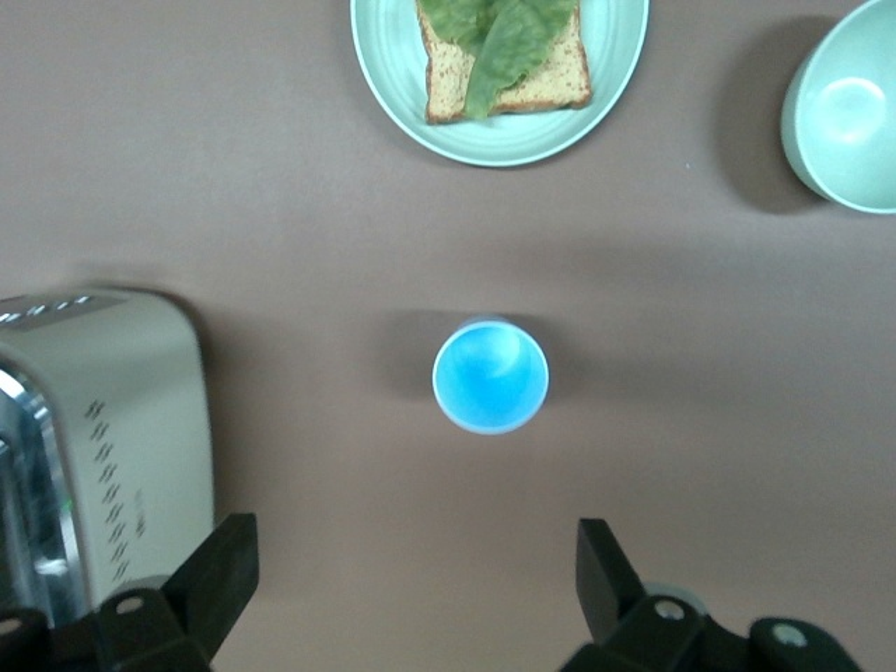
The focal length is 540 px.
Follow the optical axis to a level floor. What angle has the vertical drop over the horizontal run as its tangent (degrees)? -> ~77°
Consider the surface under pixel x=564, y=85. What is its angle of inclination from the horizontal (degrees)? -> ~2°
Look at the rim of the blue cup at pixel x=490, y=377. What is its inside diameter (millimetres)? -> ~70 mm
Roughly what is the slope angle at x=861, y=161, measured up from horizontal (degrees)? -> ~21°
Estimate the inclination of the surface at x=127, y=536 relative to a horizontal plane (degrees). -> ~88°
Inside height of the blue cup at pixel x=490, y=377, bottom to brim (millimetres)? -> ~75 mm
